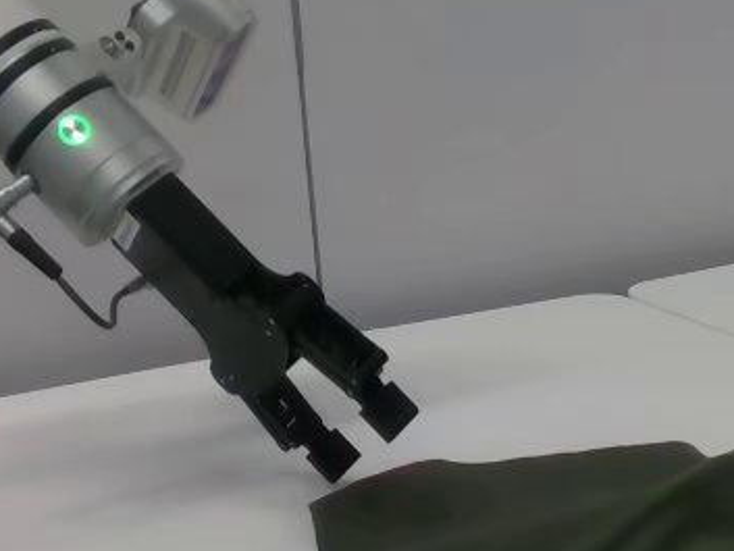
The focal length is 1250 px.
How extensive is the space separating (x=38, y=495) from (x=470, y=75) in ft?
1.43

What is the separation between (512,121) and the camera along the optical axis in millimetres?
919

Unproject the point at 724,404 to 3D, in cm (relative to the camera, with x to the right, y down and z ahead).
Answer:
(19.0, 6.9, 66.3)

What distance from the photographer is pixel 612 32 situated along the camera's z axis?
36.57 inches

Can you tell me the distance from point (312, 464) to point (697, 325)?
32.3 cm

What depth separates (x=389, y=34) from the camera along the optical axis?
0.87 meters

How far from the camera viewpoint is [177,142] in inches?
33.33

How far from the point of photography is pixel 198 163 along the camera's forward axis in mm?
853

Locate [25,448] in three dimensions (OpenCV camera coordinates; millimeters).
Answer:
(-179, 91, 692)

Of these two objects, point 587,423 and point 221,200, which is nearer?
point 587,423

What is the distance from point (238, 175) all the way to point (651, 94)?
0.33m

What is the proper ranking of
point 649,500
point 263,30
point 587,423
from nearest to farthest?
point 649,500, point 587,423, point 263,30

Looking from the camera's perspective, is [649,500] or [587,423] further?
[587,423]

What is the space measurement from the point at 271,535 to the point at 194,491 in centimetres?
6.9

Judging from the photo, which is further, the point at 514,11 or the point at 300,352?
the point at 514,11

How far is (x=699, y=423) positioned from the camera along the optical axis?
2.098 feet

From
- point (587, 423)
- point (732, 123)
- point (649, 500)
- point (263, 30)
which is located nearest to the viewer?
point (649, 500)

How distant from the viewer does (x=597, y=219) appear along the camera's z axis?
0.96m

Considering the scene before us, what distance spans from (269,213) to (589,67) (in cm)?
26.5

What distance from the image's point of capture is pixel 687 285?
0.91 meters

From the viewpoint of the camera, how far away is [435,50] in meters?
0.89

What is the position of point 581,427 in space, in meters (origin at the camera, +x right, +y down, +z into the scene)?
(0.110, 0.078, 0.648)

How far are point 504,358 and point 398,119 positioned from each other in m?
0.21
